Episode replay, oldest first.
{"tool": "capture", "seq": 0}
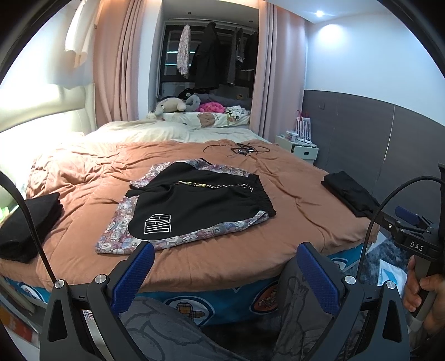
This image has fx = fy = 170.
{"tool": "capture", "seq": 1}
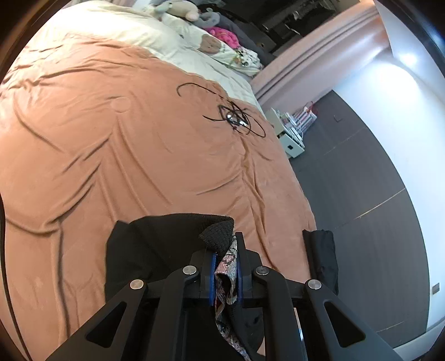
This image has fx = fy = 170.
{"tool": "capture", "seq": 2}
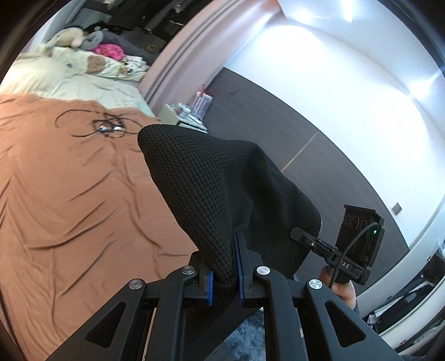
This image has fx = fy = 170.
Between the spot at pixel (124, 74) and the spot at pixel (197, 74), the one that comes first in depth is the spot at pixel (124, 74).
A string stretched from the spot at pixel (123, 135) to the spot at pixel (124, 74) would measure 1021 mm.
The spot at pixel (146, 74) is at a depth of 1166 mm.
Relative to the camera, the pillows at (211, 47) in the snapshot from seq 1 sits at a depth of 1008 mm.
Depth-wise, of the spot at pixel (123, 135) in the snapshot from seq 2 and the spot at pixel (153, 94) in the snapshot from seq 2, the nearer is the spot at pixel (123, 135) in the snapshot from seq 2.
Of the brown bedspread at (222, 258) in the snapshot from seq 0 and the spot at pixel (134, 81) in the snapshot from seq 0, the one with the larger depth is the spot at pixel (134, 81) in the snapshot from seq 0.
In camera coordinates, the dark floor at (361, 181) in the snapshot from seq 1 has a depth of 1122 mm.
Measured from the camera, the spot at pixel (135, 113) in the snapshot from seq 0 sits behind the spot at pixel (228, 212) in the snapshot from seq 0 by 1034 mm.
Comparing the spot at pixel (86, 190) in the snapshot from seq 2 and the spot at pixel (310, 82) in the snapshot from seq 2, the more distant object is the spot at pixel (310, 82) in the snapshot from seq 2.
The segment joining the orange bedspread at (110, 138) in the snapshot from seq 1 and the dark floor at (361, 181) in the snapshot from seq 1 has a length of 1637 mm.
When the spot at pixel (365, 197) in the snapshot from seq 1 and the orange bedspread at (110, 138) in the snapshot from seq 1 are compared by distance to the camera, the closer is the orange bedspread at (110, 138) in the snapshot from seq 1.
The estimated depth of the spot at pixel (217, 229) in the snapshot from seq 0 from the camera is 407 mm.
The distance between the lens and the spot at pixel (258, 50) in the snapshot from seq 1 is 1182 mm.
